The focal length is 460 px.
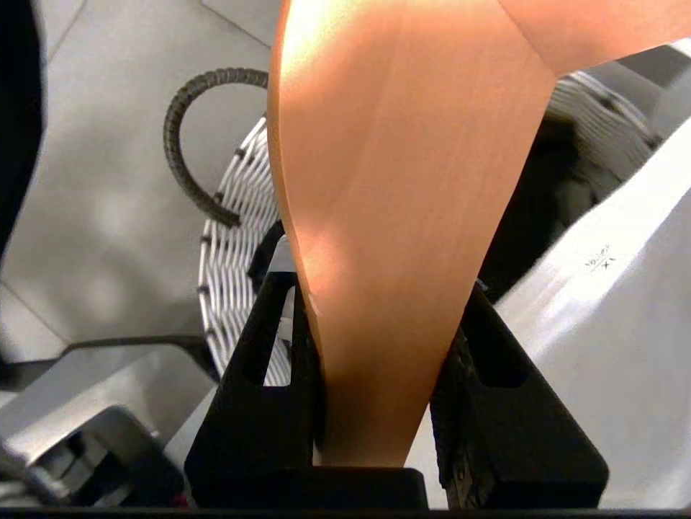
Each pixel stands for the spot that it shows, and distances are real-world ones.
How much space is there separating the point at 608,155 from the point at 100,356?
0.51 meters

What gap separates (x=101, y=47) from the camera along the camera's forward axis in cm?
75.8

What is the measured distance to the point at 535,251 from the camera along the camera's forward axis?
383 mm

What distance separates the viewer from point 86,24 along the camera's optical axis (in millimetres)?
764

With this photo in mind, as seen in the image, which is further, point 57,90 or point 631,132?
point 57,90

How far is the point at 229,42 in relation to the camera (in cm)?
71.3

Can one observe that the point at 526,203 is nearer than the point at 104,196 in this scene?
Yes

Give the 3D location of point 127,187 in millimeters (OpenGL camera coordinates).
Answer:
(-360, 120, -755)

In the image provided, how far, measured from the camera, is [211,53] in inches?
28.33

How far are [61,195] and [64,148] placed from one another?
0.08 meters

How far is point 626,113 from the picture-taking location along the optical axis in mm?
306

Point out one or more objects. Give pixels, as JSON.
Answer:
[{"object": "white garment", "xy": [670, 325]}, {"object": "wooden hanger", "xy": [404, 179]}, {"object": "dark loop handle", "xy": [172, 138]}]

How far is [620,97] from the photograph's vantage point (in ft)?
1.03

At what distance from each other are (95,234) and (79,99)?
23.0cm

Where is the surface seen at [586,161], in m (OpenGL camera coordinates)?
(0.182, 0.074, -0.360)

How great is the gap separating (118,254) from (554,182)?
0.67 metres

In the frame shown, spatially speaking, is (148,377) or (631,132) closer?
(631,132)

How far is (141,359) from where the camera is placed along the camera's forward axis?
47.3 centimetres
